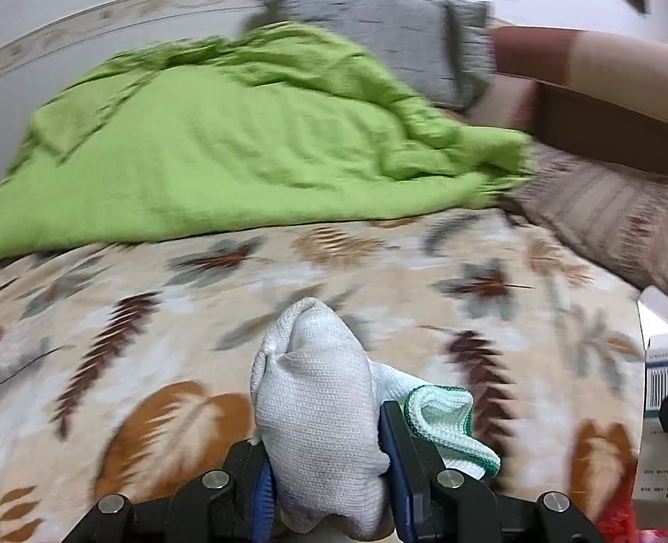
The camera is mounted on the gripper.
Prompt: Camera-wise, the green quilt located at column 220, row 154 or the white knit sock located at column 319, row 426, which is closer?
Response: white knit sock

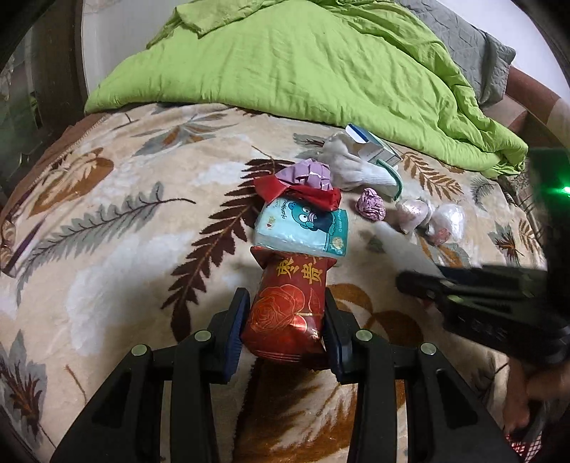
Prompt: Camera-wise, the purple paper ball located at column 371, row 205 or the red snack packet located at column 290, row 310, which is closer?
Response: red snack packet

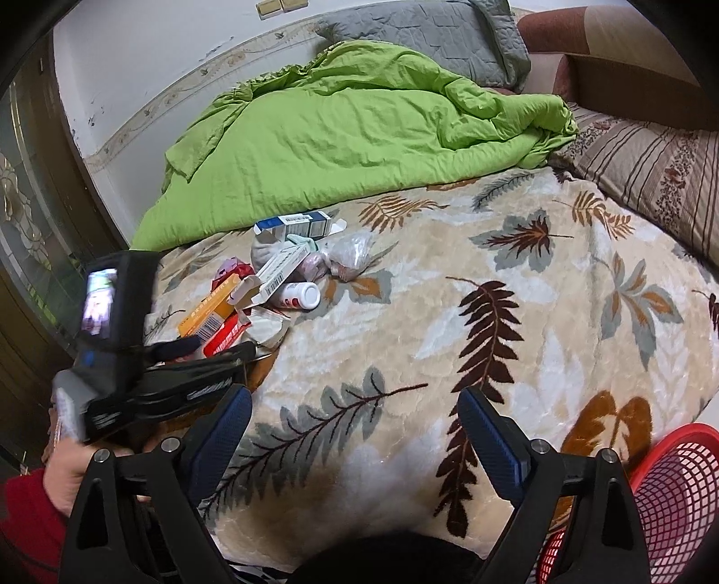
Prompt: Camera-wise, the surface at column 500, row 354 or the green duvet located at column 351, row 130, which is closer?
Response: surface at column 500, row 354

